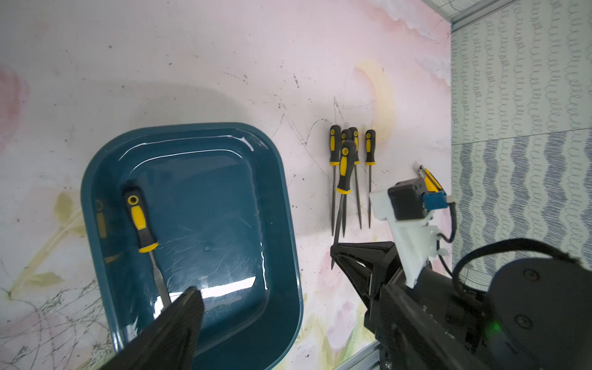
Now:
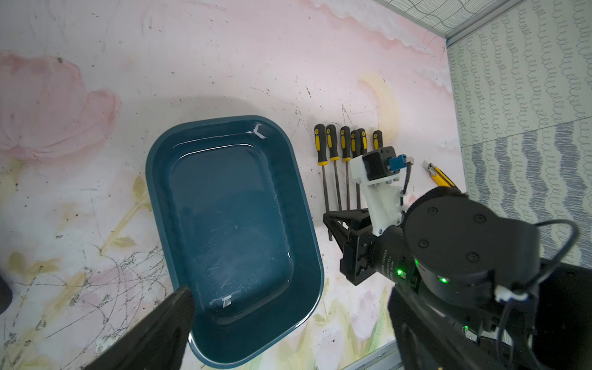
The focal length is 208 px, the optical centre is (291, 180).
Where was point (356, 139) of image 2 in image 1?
[347, 140]
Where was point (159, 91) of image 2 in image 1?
[90, 73]
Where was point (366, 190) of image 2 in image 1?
moved
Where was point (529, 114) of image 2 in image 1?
[524, 119]
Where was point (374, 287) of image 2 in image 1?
[352, 298]
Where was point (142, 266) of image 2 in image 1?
[73, 306]
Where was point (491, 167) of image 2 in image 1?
[477, 168]
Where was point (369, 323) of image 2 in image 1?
[345, 333]
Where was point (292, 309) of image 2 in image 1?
[264, 341]
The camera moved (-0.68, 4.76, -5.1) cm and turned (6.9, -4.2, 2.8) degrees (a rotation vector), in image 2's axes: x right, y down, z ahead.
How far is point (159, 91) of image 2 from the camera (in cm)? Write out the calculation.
Same point in image 1: (90, 73)
Lens distortion: small, but non-square pixels can throw off triangulation
Estimated depth ≈ 26.9 cm
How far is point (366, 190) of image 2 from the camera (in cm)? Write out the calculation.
Same point in image 1: it moved, so can't triangulate
Estimated depth ≈ 24.3 cm
